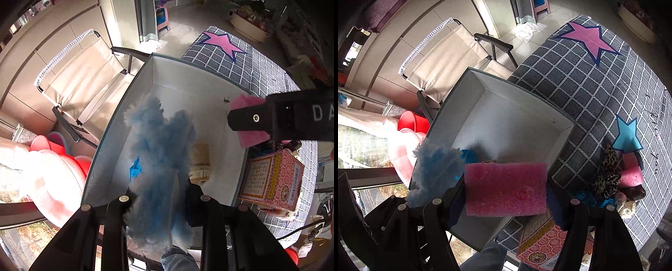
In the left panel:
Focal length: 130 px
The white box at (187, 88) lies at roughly 26.3 cm from the camera.
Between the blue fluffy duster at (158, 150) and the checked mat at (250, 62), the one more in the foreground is the blue fluffy duster.
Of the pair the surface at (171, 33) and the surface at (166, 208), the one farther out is the surface at (171, 33).
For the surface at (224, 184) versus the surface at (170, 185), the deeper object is the surface at (224, 184).
